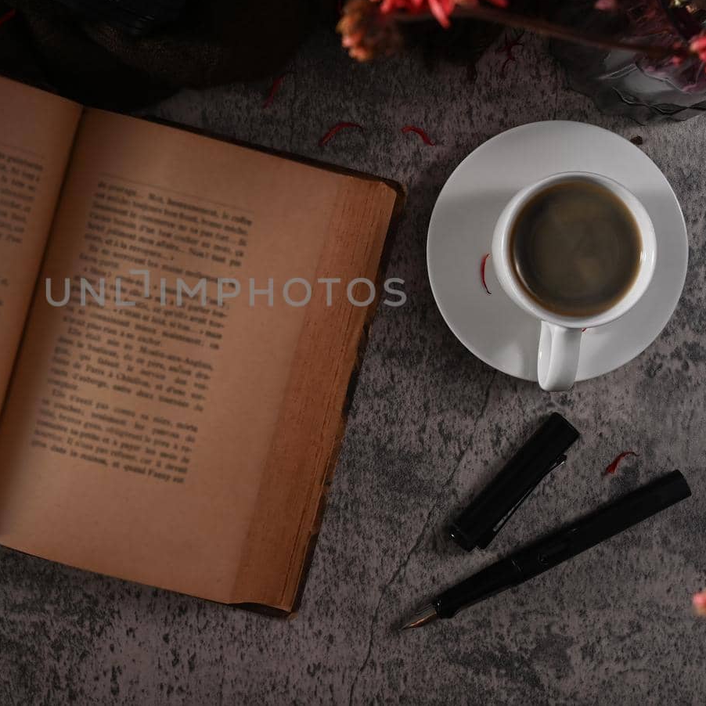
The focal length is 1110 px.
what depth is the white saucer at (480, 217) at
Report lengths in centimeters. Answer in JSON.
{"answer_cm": 47.7}
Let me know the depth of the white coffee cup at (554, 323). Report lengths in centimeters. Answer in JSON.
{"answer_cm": 43.5}
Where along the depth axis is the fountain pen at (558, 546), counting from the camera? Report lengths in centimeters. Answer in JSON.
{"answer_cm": 49.4}
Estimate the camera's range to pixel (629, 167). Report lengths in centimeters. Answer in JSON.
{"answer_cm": 48.0}
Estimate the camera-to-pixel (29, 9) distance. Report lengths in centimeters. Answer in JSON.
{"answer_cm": 47.6}
